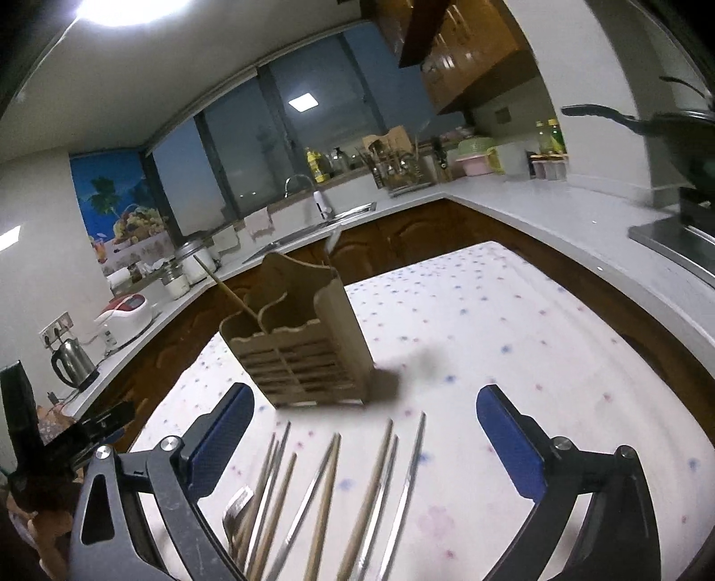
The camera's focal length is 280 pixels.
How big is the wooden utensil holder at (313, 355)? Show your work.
True size ≈ 18.5 cm
Edge pixels: (262, 262), (319, 402)
Apparent size = √((319 − 262)² + (402 − 262)²) = 151 px
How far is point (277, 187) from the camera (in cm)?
188.8
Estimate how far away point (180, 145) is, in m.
1.713
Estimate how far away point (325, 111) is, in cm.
162.8
